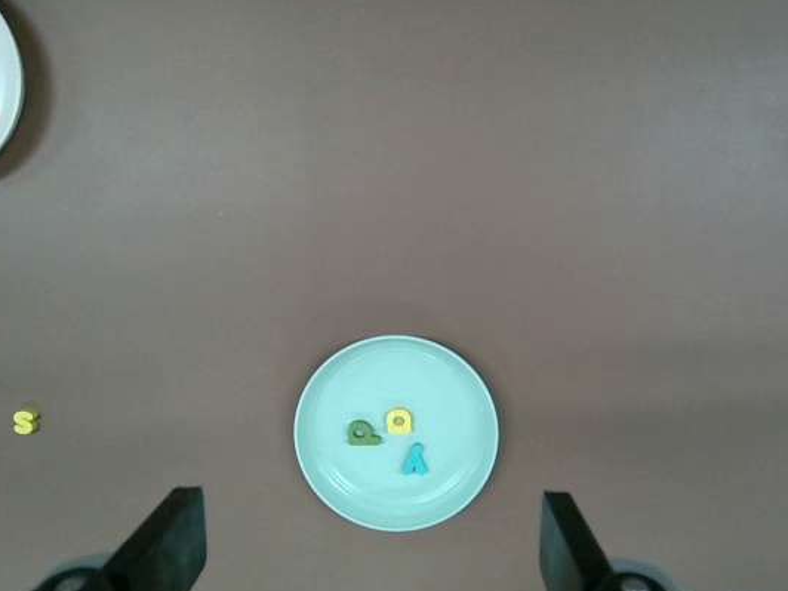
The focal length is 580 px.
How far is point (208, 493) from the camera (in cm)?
59.5
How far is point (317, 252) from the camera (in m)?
0.562
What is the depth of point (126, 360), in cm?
57.9
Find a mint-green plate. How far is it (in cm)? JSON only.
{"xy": [376, 375], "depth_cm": 57.2}
